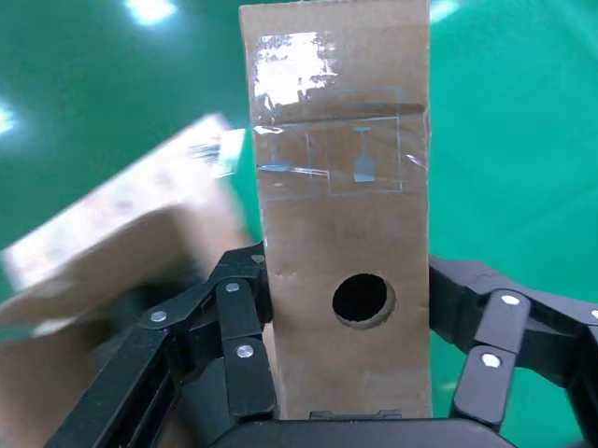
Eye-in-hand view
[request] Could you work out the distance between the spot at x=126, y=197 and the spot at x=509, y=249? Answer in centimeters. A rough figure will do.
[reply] It comes to 56 cm.
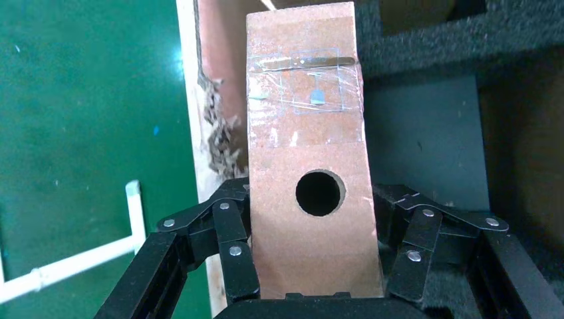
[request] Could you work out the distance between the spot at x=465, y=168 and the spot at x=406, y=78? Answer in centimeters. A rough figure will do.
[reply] It comes to 14 cm.
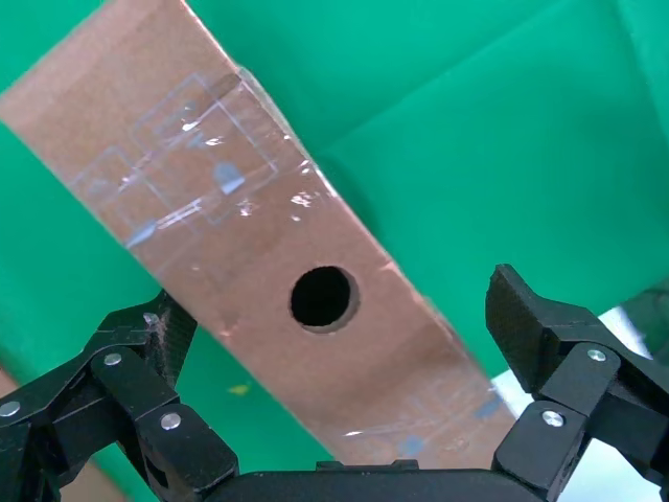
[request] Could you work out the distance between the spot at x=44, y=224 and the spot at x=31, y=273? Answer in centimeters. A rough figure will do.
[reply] It comes to 4 cm.
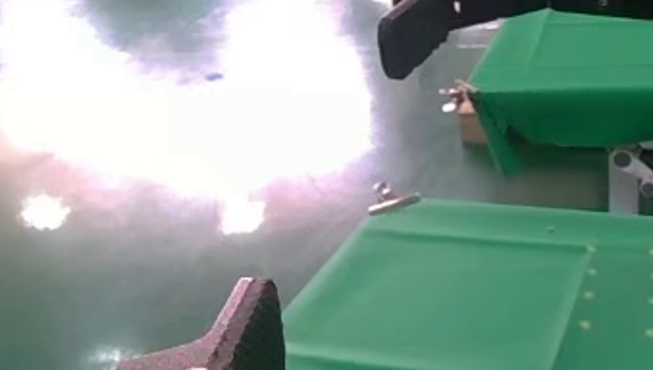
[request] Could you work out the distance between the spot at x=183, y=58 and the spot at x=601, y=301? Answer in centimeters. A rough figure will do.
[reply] It comes to 322 cm.
